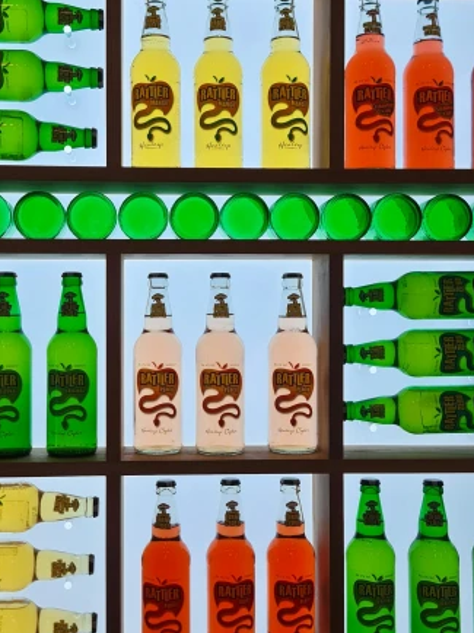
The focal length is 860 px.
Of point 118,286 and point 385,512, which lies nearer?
point 118,286

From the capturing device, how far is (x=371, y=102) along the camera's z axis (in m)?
1.37

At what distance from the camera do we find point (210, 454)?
135 cm

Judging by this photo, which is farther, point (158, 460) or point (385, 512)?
point (385, 512)

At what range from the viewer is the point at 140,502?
5.00ft

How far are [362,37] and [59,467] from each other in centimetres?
83

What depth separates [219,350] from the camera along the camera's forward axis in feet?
4.50

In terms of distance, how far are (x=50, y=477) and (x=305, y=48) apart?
2.87 feet

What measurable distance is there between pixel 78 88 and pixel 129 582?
853 millimetres

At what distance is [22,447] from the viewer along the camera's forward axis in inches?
52.5

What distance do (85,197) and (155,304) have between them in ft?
0.66

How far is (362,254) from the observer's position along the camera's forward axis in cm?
133

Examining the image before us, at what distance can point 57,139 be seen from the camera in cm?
135

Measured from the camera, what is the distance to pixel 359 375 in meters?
1.44

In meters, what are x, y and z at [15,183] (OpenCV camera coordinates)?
(-0.33, -0.20, 1.28)

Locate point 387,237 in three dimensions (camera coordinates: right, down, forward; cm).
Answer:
(24, -13, 138)

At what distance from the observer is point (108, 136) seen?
4.23 feet

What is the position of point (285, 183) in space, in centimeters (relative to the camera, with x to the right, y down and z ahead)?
(7, -20, 130)

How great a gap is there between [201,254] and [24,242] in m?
0.27

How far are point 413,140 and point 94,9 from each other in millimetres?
566
